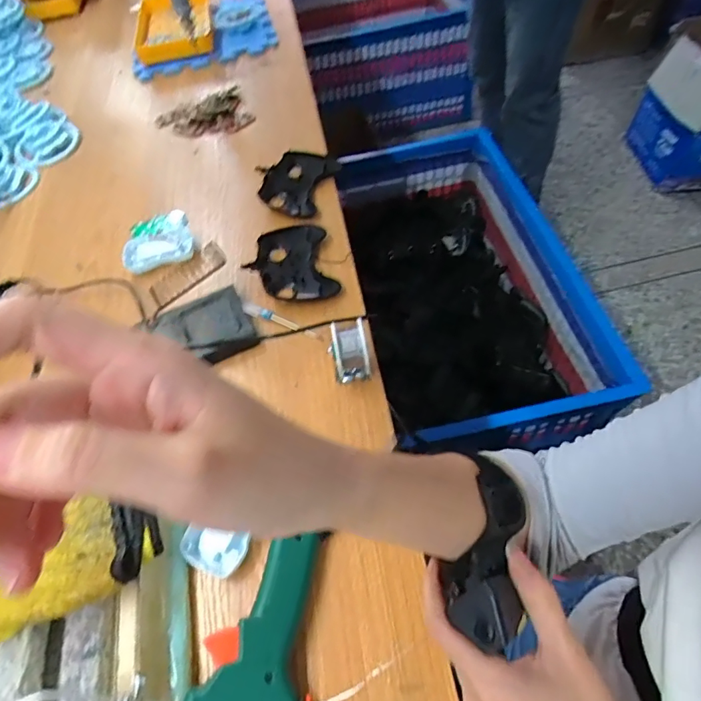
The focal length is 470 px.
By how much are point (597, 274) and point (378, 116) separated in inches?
45.65

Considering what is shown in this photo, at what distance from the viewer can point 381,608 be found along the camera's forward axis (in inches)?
14.38

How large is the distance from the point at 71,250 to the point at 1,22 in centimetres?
80.7

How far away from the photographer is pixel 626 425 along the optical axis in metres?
0.284

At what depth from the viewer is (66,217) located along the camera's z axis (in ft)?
2.412

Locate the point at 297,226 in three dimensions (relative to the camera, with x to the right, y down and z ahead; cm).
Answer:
(-6.8, -16.0, 60.6)

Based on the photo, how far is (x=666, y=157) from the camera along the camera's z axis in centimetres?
165.2

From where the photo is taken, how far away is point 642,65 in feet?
7.369

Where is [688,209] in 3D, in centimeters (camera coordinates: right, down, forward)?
(116.9, -48.9, 162.9)

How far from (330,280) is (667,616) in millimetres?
419

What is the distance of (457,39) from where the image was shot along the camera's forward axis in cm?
180.6

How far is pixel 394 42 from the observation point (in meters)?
1.763

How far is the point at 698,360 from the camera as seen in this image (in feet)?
4.235

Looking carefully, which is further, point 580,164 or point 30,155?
point 580,164

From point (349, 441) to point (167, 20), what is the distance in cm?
104.0

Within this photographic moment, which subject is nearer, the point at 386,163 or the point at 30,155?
the point at 30,155

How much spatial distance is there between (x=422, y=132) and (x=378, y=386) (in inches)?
79.78

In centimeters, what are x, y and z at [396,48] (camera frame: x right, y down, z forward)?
(17.3, -114.7, 178.9)

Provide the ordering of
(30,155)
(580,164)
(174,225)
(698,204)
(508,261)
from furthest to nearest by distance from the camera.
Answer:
(580,164), (698,204), (508,261), (30,155), (174,225)

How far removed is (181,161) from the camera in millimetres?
753

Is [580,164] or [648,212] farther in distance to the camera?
[580,164]

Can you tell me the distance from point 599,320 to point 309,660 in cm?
77.5

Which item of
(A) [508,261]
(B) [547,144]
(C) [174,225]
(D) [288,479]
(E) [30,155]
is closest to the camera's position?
(D) [288,479]
